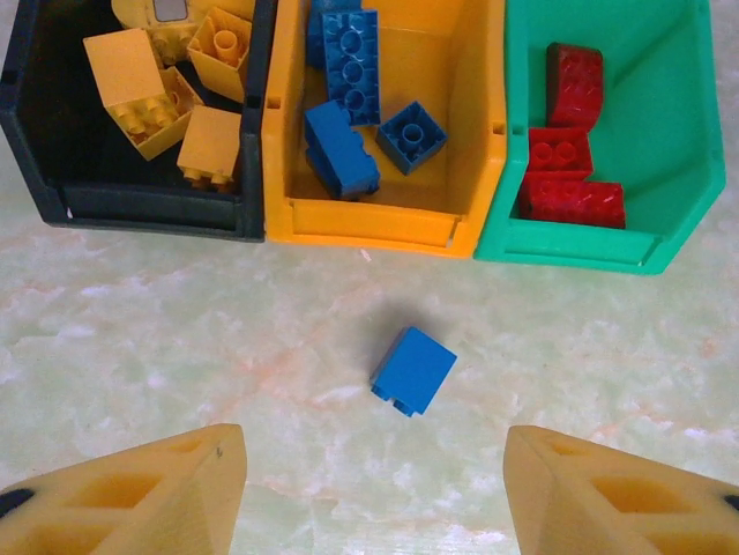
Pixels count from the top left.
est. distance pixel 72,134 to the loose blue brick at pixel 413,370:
23cm
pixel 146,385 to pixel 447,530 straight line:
20cm
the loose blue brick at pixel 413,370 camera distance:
25cm
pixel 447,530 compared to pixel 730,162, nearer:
pixel 447,530
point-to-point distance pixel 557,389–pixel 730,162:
22cm
